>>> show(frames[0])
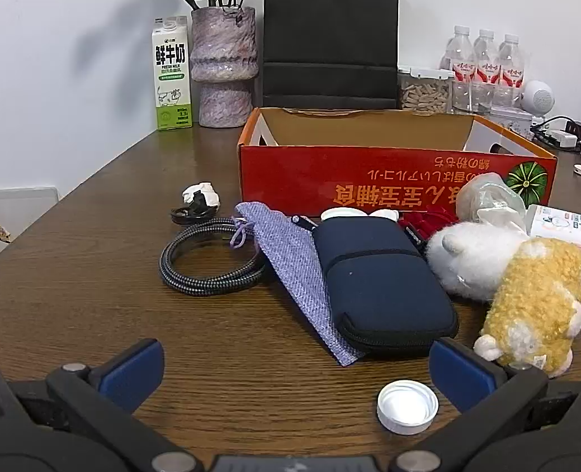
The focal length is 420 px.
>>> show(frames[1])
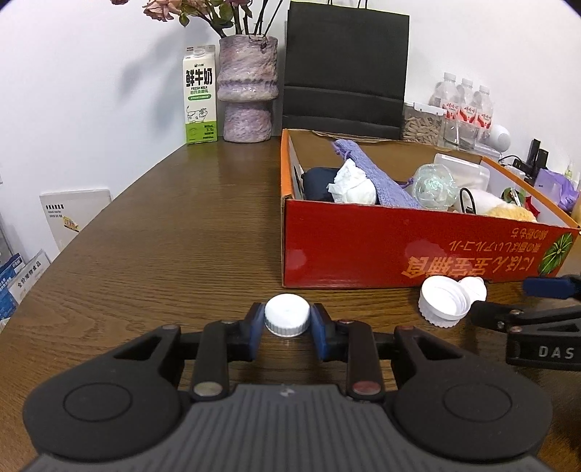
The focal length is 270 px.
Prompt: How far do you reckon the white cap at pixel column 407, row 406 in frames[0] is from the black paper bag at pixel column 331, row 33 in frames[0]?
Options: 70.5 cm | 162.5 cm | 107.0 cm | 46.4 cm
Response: 70.5 cm

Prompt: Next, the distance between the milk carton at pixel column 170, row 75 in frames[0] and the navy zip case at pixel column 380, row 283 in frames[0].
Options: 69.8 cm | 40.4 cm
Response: 69.8 cm

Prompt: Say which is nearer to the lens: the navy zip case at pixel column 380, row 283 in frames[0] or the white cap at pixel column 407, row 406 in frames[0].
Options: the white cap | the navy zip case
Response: the white cap

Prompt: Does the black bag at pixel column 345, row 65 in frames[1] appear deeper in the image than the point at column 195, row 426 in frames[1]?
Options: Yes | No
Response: Yes

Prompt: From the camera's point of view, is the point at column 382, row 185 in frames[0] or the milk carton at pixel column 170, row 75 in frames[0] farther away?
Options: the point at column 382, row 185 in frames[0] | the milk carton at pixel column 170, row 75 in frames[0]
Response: the milk carton at pixel column 170, row 75 in frames[0]

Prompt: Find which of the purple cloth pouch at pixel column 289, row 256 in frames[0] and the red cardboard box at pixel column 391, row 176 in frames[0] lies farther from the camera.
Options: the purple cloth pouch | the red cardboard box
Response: the red cardboard box

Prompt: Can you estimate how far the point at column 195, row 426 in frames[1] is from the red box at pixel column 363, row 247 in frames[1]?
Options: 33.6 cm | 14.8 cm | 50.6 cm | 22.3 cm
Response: 14.8 cm

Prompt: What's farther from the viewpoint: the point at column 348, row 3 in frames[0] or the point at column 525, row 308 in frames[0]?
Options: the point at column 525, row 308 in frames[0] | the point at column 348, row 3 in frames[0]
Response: the point at column 348, row 3 in frames[0]

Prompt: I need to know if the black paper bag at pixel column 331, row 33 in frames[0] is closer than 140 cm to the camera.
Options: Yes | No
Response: Yes

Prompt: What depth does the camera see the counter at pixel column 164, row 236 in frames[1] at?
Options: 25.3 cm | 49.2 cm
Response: 25.3 cm

